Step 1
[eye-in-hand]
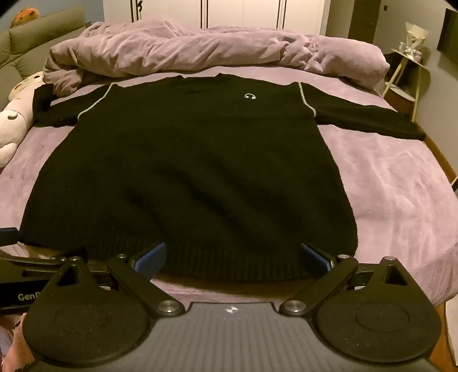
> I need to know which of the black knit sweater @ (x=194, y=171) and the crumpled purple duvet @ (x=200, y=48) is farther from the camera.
the crumpled purple duvet
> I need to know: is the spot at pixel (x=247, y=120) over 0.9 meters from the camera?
no
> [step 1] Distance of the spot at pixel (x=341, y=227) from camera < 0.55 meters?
yes
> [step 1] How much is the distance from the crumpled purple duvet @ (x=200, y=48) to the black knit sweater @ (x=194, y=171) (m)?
0.625 meters
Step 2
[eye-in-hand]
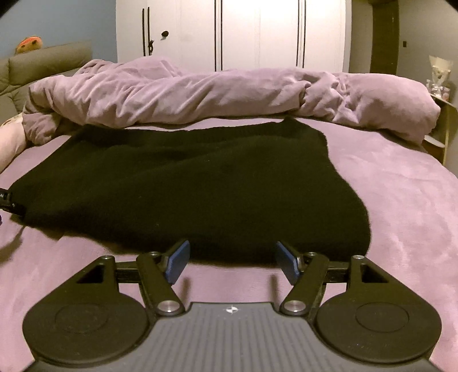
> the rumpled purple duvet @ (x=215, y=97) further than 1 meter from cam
no
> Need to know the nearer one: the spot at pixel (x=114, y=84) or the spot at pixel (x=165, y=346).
the spot at pixel (x=165, y=346)
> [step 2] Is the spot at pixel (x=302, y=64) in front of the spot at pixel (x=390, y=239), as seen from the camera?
no
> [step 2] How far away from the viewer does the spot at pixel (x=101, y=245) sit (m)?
0.188 meters
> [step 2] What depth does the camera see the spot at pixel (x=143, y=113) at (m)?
0.549 meters
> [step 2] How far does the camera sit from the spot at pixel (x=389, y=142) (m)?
0.451 meters
